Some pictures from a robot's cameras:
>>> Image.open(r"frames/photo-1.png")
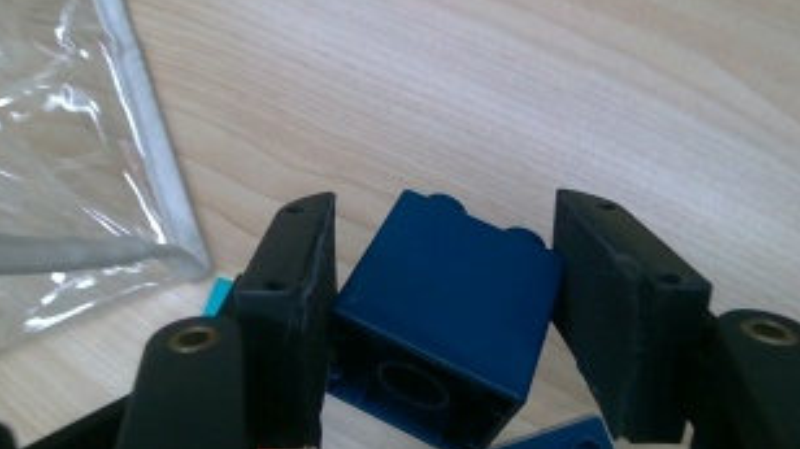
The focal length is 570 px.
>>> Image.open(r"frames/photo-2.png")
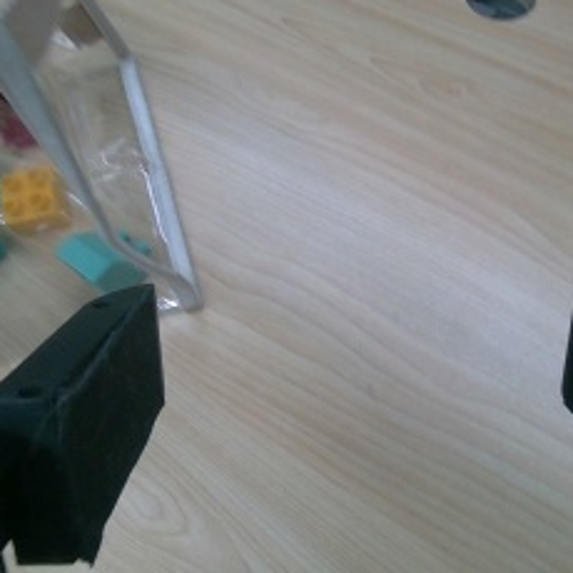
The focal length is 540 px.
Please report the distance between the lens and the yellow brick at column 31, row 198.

Roughly 311mm.

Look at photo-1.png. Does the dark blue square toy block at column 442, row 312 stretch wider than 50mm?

No.

